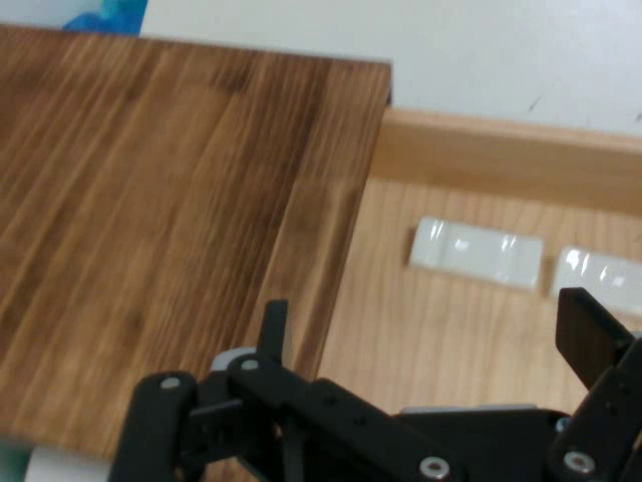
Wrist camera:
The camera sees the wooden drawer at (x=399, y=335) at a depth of 48.6cm.
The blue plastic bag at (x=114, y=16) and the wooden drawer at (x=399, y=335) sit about 57.5cm from each other.
